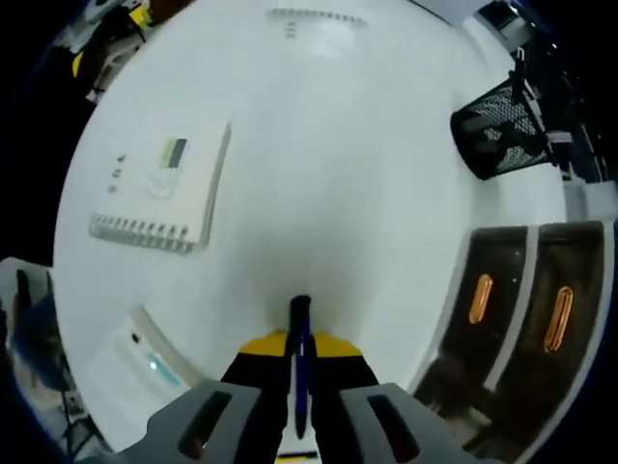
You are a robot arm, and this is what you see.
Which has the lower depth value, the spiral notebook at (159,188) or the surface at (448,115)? the spiral notebook at (159,188)
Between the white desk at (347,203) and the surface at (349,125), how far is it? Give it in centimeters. about 5.8 cm
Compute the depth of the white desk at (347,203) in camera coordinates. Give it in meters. about 0.125 m
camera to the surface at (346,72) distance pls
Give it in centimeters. about 12.7 cm
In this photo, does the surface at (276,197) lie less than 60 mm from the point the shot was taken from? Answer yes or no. no
